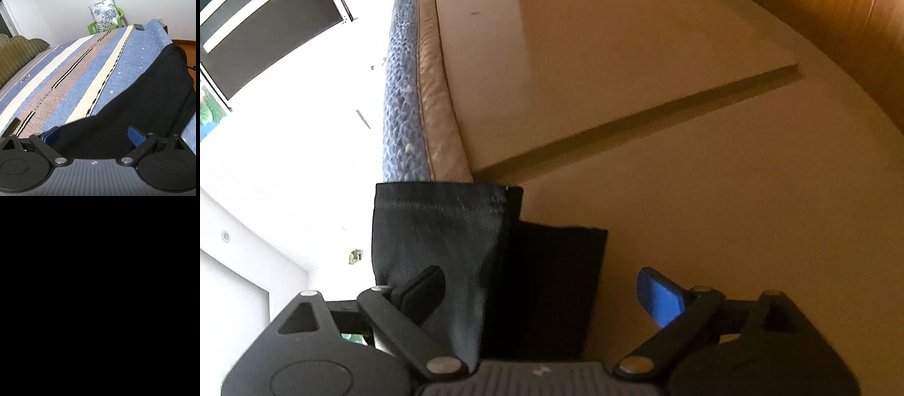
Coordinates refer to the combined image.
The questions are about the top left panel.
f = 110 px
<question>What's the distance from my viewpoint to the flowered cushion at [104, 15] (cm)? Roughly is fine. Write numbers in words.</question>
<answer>one hundred thirty centimetres</answer>
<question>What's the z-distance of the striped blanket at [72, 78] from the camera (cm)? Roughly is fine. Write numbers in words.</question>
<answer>forty-eight centimetres</answer>
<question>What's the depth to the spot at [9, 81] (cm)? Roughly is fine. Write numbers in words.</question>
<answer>one hundred seventeen centimetres</answer>
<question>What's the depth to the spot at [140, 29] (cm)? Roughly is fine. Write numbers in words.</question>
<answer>seventy-two centimetres</answer>
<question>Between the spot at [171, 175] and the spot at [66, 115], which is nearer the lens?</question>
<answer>the spot at [171, 175]</answer>
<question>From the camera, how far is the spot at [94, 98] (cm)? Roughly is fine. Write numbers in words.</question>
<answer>thirty-two centimetres</answer>
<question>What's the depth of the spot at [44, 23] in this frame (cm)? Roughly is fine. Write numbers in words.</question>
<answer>one hundred seventy-seven centimetres</answer>
